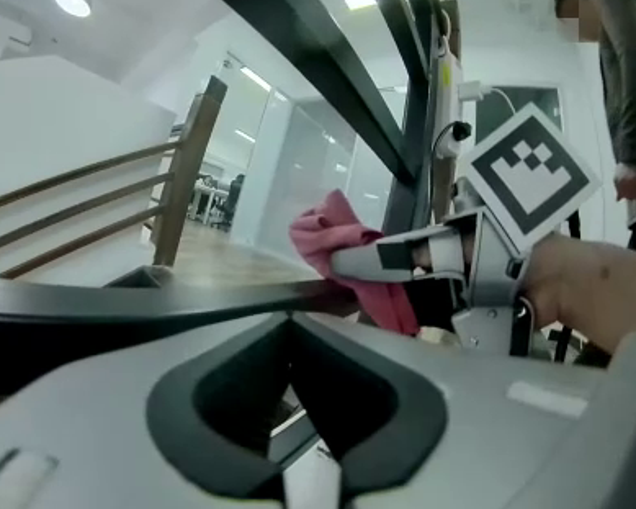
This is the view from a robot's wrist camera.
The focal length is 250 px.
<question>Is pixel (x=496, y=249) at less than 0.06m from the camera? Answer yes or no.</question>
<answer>No</answer>
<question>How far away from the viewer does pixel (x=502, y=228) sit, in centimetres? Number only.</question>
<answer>12.2</answer>
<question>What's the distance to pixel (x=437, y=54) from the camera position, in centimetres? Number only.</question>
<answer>33.4</answer>
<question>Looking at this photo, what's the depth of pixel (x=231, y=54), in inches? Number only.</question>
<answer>83.9</answer>
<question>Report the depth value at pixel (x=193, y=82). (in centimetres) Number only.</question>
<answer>184.2</answer>
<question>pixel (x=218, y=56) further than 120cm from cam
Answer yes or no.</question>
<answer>Yes</answer>
